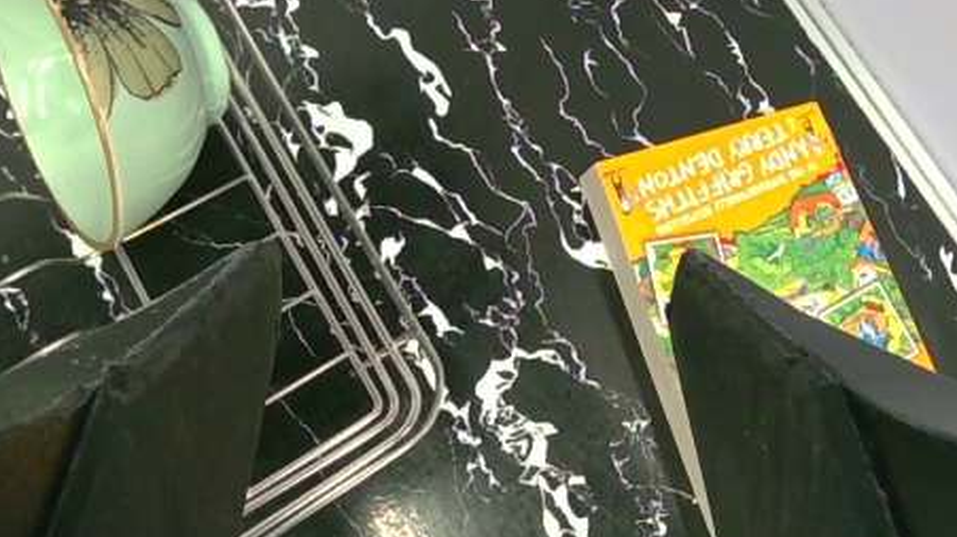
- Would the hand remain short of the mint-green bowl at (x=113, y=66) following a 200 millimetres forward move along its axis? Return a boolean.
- False
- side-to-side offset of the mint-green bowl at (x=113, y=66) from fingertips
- 114 millimetres left.
